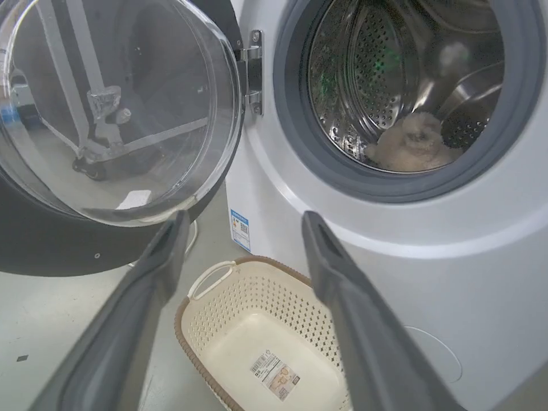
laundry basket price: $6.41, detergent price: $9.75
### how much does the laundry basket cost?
the laundry basket costs $6.41.

### the depth at point (459, 168)? [metres]
0.354

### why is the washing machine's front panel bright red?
it isn't red, it's white

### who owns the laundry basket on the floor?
i can't tell who owns it from a photo.

### please estimate depth for point (340, 260)
[metres]
0.088

### Is point (535, 252) more in the foreground than the blue sticker @ (240, 228)? Return a boolean.
True

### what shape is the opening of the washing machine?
round

